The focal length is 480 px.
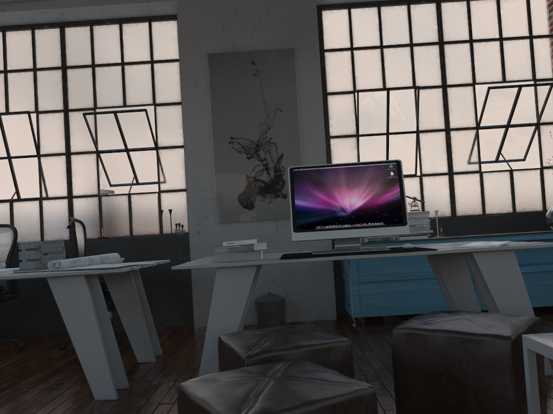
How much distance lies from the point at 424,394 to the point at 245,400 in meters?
0.93

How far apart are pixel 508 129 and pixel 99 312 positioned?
427 cm

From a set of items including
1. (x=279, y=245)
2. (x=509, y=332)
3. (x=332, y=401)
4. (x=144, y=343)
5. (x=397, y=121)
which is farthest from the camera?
(x=397, y=121)

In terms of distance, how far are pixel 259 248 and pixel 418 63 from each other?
10.7ft

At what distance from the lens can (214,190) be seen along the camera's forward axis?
4.62 meters

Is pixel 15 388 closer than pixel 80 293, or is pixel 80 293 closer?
pixel 80 293

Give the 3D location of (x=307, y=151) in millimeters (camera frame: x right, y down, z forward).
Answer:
(294, -530, 4632)

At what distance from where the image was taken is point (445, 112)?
4935 mm

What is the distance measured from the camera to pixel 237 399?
4.11 feet

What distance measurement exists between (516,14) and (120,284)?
4.66 metres

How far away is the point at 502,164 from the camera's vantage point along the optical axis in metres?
32.3

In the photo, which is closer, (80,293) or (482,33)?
(80,293)

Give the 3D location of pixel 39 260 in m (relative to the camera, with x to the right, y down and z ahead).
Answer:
(-1.54, 0.35, 3.12)

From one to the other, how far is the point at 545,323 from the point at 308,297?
1.98m

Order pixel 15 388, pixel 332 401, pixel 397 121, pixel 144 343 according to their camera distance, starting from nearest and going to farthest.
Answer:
1. pixel 332 401
2. pixel 15 388
3. pixel 144 343
4. pixel 397 121

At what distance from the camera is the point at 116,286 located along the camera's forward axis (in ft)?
11.0

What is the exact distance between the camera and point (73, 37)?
5.06 m

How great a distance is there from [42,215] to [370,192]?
3584 mm

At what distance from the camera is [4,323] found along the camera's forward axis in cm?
473

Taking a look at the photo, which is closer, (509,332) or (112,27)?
(509,332)

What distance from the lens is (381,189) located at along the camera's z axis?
2.98 meters

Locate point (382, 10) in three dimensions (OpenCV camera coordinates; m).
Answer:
(1.09, -2.03, 5.03)

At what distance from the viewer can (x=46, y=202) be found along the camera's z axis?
16.3ft
